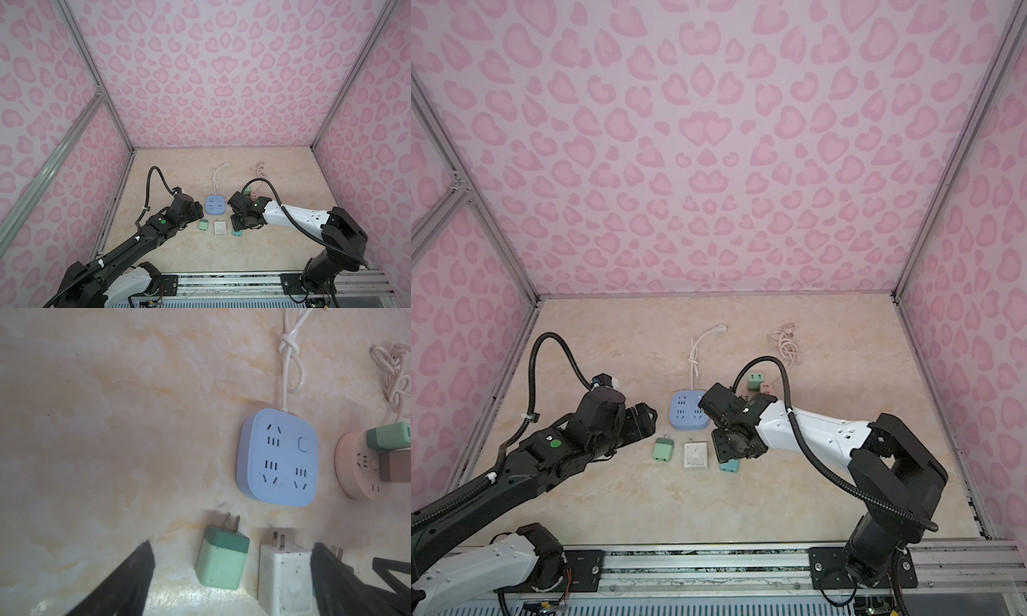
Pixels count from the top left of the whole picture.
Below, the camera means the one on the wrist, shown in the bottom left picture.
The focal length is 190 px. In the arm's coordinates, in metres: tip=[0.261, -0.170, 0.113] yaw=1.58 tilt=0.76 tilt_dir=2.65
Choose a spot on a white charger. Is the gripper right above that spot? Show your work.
White charger: pixel (285, 582)
Going straight down, the gripper lands at: (182, 519)
Error right in the picture ≈ 0.099 m
Error up in the picture ≈ -0.059 m
Picture right, in the arm's axes = (cos(yaw), sin(yaw)) = (cos(1.58), sin(1.58)) = (-0.009, 1.000)
Picture up, in the arm's axes = (-sin(yaw), cos(yaw)) = (-1.000, -0.009)
Move = error right * picture right + error up * picture up = 0.099 * (-0.009, 1.000) + (-0.059) * (-1.000, -0.009) = (0.058, 0.100) m
Goal = tip + move = (0.261, -0.170) + (0.058, 0.100) = (0.319, -0.070) m
Length of the move = sqrt(0.058^2 + 0.100^2) = 0.116 m
Lined up (within 0.02 m)? 0.116 >= 0.02, so no
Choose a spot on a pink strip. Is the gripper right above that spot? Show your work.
Pink strip: pixel (352, 478)
Going straight down, the gripper lands at: (182, 519)
Error right in the picture ≈ 0.227 m
Error up in the picture ≈ 0.040 m
Picture right, in the arm's axes = (cos(yaw), sin(yaw)) = (cos(1.58), sin(1.58)) = (-0.009, 1.000)
Picture up, in the arm's axes = (-sin(yaw), cos(yaw)) = (-1.000, -0.009)
Move = error right * picture right + error up * picture up = 0.227 * (-0.009, 1.000) + 0.040 * (-1.000, -0.009) = (-0.042, 0.227) m
Goal = tip + move = (0.261, -0.170) + (-0.042, 0.227) = (0.219, 0.057) m
Length of the move = sqrt((-0.042)^2 + 0.227^2) = 0.231 m
Lined up (within 0.02 m)? 0.231 >= 0.02, so no
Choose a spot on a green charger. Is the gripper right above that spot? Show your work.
Green charger: pixel (221, 564)
Going straight down, the gripper lands at: (182, 519)
Error right in the picture ≈ 0.032 m
Error up in the picture ≈ -0.035 m
Picture right, in the arm's axes = (cos(yaw), sin(yaw)) = (cos(1.58), sin(1.58)) = (-0.009, 1.000)
Picture up, in the arm's axes = (-sin(yaw), cos(yaw)) = (-1.000, -0.009)
Move = error right * picture right + error up * picture up = 0.032 * (-0.009, 1.000) + (-0.035) * (-1.000, -0.009) = (0.035, 0.032) m
Goal = tip + move = (0.261, -0.170) + (0.035, 0.032) = (0.296, -0.138) m
Length of the move = sqrt(0.035^2 + 0.032^2) = 0.047 m
Lined up (within 0.02 m)? 0.047 >= 0.02, so no
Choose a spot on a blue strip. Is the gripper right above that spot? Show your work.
Blue strip: pixel (277, 457)
Going straight down, the gripper lands at: (182, 519)
Error right in the picture ≈ 0.095 m
Error up in the picture ≈ 0.059 m
Picture right, in the arm's axes = (cos(yaw), sin(yaw)) = (cos(1.58), sin(1.58)) = (-0.009, 1.000)
Picture up, in the arm's axes = (-sin(yaw), cos(yaw)) = (-1.000, -0.009)
Move = error right * picture right + error up * picture up = 0.095 * (-0.009, 1.000) + 0.059 * (-1.000, -0.009) = (-0.060, 0.094) m
Goal = tip + move = (0.261, -0.170) + (-0.060, 0.094) = (0.201, -0.076) m
Length of the move = sqrt((-0.060)^2 + 0.094^2) = 0.112 m
Lined up (within 0.02 m)? 0.112 >= 0.02, so no
